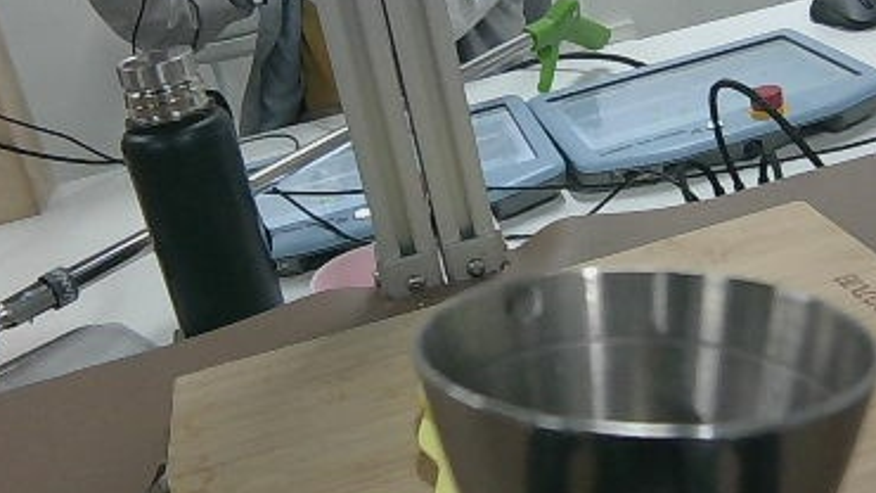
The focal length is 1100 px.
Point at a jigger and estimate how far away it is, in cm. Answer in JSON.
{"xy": [647, 427], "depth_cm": 12.8}
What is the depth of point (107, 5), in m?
1.298
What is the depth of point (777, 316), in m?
0.173
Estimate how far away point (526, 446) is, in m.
0.129
